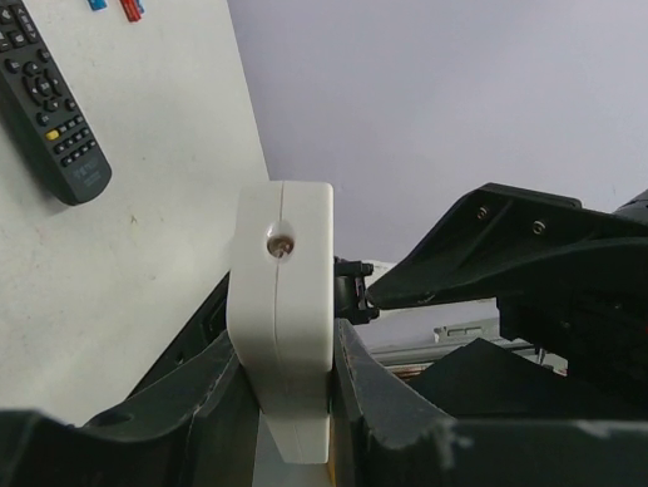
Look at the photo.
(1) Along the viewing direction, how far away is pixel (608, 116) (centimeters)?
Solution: The estimated depth of pixel (608, 116) from the camera is 74.7cm.
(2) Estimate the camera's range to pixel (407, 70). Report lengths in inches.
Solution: From the lens, pixel (407, 70) is about 29.5in away.
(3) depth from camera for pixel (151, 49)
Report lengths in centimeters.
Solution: Pixel (151, 49) appears at a camera distance of 45.5cm.
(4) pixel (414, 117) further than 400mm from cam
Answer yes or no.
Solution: Yes.
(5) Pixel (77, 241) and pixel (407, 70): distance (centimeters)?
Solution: Measured in 3D, the distance from pixel (77, 241) to pixel (407, 70) is 58.3cm.
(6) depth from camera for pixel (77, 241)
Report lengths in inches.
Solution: Pixel (77, 241) sits 12.2in from the camera.
